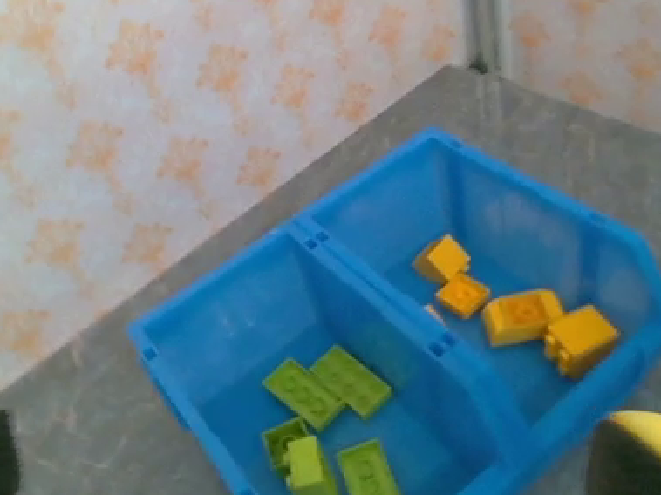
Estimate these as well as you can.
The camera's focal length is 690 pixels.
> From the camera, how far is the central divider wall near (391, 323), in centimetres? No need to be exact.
46 centimetres
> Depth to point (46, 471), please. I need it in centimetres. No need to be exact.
56 centimetres
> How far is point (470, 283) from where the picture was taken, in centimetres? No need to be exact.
59 centimetres
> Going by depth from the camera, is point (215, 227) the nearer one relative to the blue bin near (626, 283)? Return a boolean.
false
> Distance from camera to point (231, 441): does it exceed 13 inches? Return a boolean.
true
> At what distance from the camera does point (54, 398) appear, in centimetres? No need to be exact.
61 centimetres
